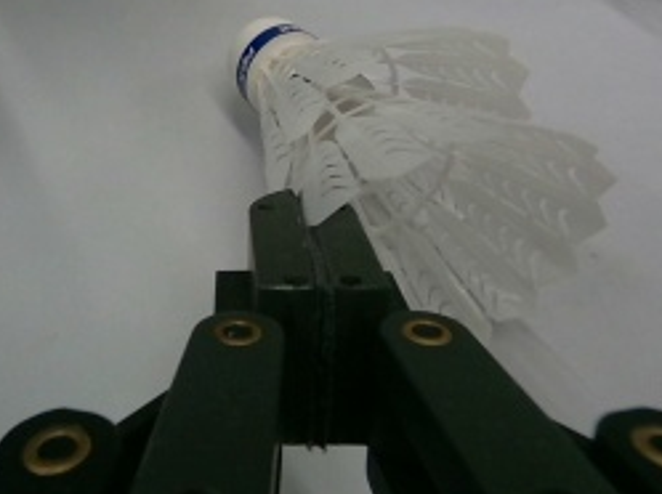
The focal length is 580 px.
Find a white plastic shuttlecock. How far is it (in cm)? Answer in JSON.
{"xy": [402, 139], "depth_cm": 10.6}
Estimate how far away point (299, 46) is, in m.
0.142
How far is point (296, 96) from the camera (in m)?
0.125
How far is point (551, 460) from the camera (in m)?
0.050
